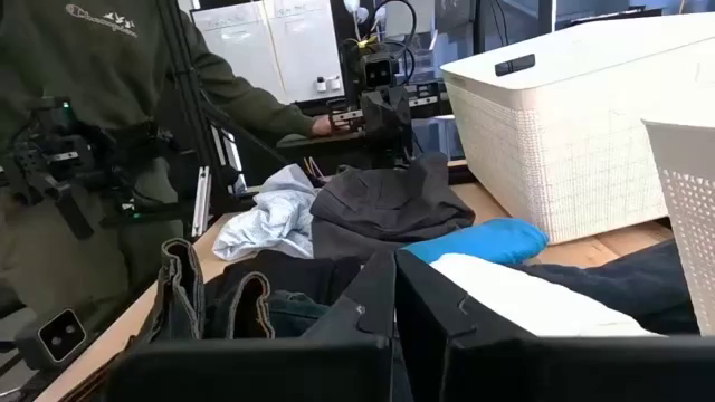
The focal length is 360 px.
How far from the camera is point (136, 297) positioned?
20.06 inches

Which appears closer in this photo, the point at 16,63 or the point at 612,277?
the point at 612,277

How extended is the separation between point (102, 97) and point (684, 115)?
0.951 meters

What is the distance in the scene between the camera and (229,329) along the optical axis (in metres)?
0.211

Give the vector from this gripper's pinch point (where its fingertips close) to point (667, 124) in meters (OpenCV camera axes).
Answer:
(0.158, -0.062, 0.091)

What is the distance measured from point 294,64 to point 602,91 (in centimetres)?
304.3

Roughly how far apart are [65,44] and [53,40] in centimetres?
1.8

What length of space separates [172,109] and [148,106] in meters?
0.051

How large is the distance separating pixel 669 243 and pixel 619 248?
106mm

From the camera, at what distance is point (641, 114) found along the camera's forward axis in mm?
398

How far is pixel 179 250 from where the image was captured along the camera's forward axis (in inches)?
9.91

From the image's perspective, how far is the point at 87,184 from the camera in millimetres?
768

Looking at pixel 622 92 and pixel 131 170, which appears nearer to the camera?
pixel 622 92

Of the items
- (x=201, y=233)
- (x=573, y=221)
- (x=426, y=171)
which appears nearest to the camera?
(x=573, y=221)

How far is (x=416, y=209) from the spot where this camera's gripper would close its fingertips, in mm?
428

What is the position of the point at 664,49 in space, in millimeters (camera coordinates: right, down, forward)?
(309, -157, 370)

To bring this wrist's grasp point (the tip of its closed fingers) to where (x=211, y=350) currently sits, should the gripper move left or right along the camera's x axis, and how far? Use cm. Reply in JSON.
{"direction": "left", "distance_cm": 2.6}

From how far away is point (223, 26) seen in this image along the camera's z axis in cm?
301.8

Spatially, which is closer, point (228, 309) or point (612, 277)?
point (228, 309)

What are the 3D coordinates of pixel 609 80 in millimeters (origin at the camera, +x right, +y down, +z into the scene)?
(258, -128, 379)

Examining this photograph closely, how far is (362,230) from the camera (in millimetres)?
524

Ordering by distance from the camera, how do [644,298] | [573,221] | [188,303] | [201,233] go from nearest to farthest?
[188,303] < [644,298] < [573,221] < [201,233]

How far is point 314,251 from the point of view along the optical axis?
0.519 m

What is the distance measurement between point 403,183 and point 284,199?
0.208 m

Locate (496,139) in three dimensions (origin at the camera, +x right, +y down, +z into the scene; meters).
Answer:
(0.179, -0.085, 0.489)

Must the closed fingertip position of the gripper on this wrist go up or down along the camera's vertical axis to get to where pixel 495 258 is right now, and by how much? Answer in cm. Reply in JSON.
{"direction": "down", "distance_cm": 4.4}

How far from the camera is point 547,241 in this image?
431 mm
